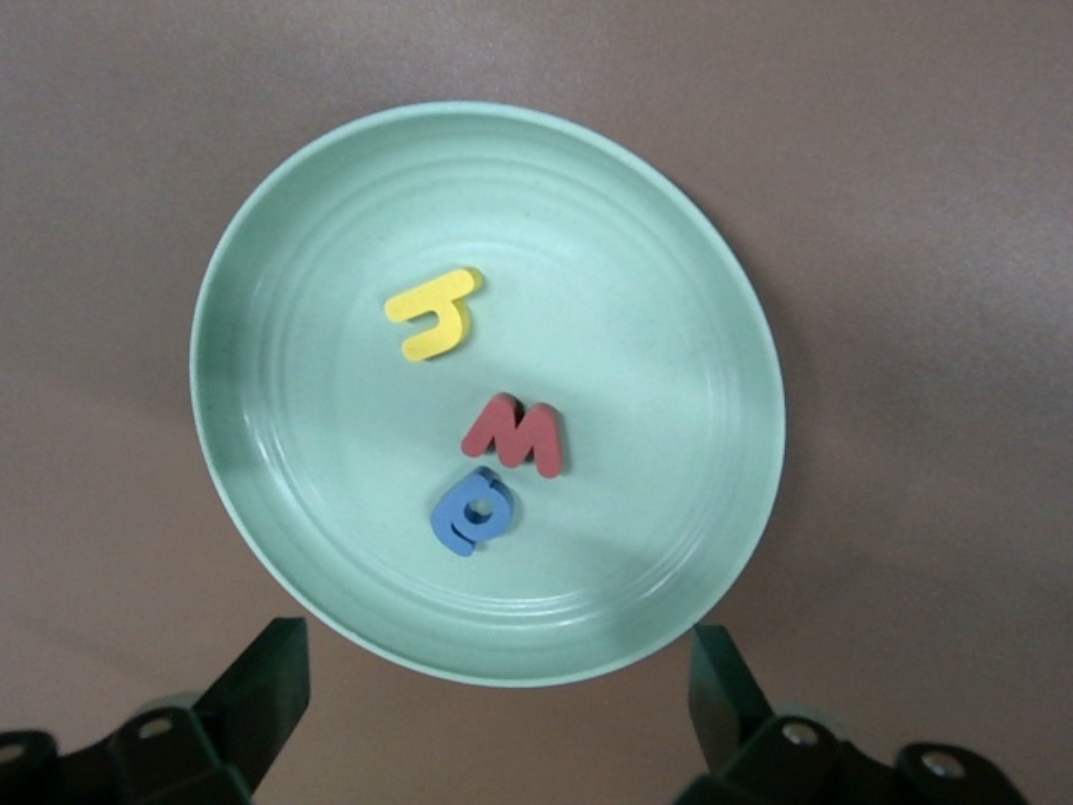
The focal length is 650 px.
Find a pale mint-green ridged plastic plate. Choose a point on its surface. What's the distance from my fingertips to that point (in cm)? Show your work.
Where the fingertips would meet: at (501, 655), depth: about 16.4 cm
Pale mint-green ridged plastic plate: at (616, 311), depth: about 21.3 cm
Ahead = object depth - fingertip depth = 21.3 - 16.4 = 4.9 cm
Right of the fingertips: about 3.5 cm
Down from the fingertips: about -9.4 cm
Distance = sqrt(ahead^2 + right^2 + down^2) = sqrt(4.9^2 + 3.5^2 + (-9.4)^2) = 11.2 cm
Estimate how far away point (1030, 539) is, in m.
0.215
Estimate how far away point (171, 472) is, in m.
0.276
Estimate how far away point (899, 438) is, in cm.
21.3
